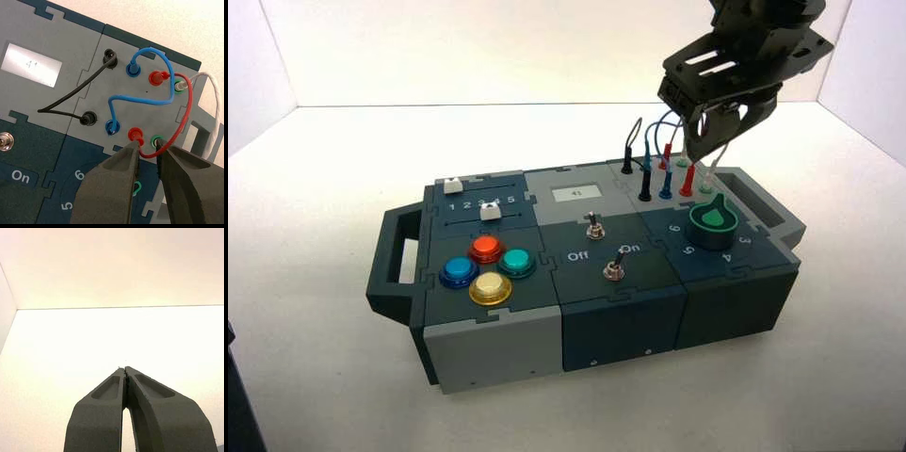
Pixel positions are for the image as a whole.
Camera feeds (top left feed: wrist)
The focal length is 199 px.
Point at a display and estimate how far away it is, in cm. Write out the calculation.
Position in the image: (31, 64)
Edge pixels: (4, 55), (58, 75)
Size in the image = sqrt((58 - 4)^2 + (75 - 55)^2) = 58 px
True size ≈ 5.2 cm
Distance = focal length * true size / size in the image = 199 * 5.2 / 58 = 17.8 cm
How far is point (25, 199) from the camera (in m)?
0.188
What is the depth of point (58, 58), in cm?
18.5
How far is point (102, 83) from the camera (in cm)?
19.0
